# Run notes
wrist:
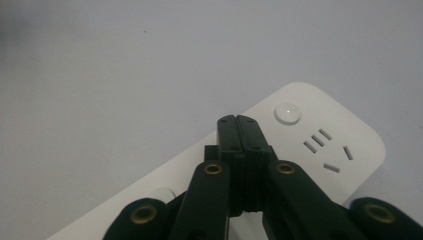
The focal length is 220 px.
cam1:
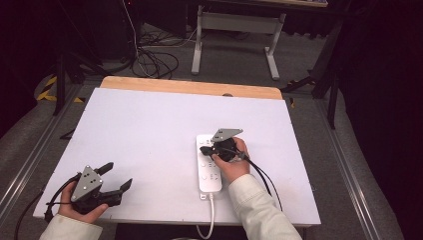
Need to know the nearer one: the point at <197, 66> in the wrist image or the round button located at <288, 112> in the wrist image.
the round button located at <288, 112> in the wrist image

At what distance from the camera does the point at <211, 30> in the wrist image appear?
22.7 cm

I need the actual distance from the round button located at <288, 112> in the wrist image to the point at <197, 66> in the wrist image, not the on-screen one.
10.2 cm

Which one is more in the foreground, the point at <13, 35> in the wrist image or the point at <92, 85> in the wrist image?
the point at <92, 85> in the wrist image

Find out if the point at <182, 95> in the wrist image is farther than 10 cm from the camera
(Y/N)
Y

